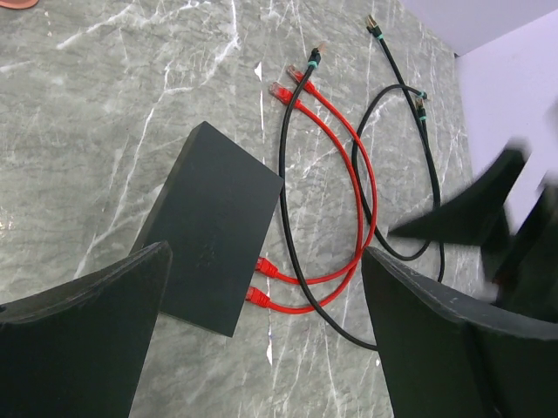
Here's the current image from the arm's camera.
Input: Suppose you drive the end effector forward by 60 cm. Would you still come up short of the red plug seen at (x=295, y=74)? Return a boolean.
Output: False
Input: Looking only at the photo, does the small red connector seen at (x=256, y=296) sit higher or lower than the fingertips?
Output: Lower.
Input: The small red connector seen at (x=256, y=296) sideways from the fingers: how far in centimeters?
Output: Left: 1.4 cm.
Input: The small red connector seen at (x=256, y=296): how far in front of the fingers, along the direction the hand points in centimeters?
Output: 5.8 cm.
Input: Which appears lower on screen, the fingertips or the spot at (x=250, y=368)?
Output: The spot at (x=250, y=368).
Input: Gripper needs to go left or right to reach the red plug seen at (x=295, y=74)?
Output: Right.
